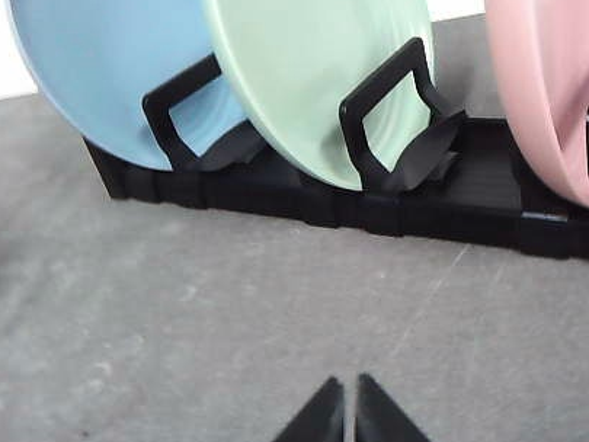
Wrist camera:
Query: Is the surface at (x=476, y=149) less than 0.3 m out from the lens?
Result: Nope.
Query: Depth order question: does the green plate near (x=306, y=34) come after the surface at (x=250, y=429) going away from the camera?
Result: Yep.
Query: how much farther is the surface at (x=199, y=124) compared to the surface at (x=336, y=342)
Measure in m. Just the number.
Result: 0.185
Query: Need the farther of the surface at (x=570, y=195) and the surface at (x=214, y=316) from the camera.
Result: surface at (x=214, y=316)
